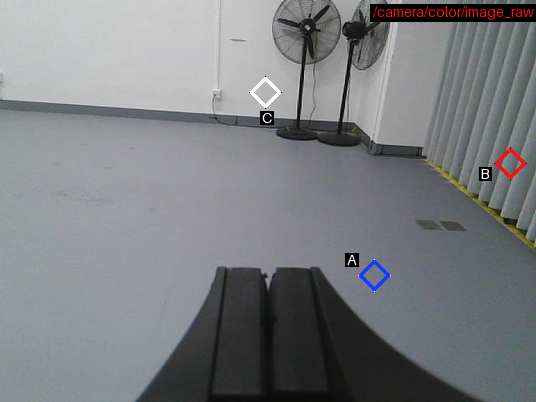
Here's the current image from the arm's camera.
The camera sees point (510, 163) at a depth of 2.27 metres.
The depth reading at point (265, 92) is 3.89 metres.
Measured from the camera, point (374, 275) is 1.79 metres away.
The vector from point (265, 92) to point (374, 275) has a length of 2.50 metres.
